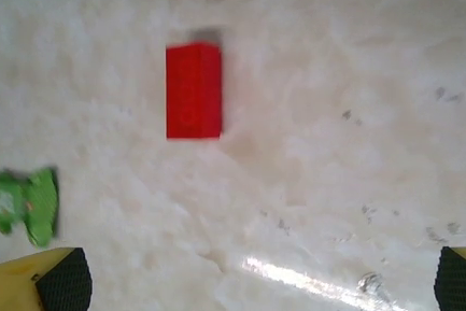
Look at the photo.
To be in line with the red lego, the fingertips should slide 4.5 cm left.
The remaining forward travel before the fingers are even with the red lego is 19.5 cm.
